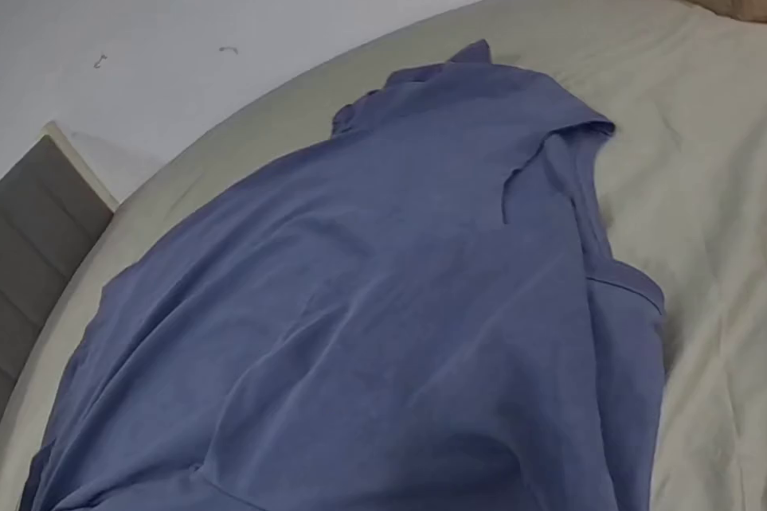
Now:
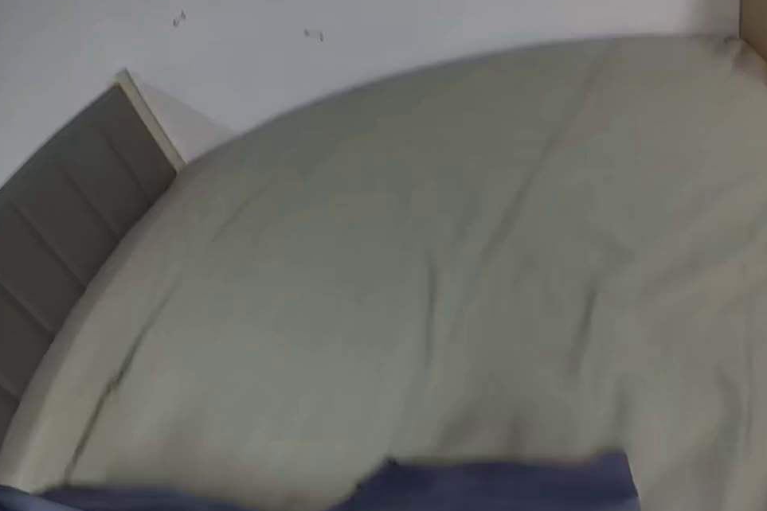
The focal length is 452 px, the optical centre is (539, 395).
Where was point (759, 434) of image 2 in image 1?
[683, 152]
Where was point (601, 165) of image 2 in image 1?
[503, 58]
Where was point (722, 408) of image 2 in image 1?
[644, 144]
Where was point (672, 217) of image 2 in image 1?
[570, 67]
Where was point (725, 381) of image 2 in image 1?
[641, 131]
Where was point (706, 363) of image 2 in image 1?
[620, 126]
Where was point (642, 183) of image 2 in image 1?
[540, 58]
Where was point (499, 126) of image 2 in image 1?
[410, 65]
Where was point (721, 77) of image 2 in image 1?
out of view
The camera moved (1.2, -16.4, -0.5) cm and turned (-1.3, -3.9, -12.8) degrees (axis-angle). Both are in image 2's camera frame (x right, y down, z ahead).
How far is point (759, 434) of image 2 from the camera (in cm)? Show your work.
Match in image 1: (683, 152)
Lens distortion: too large to triangulate
Depth: about 25.6 cm
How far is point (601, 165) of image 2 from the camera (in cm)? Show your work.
Match in image 1: (503, 58)
Lens distortion: too large to triangulate
Depth: about 43.5 cm
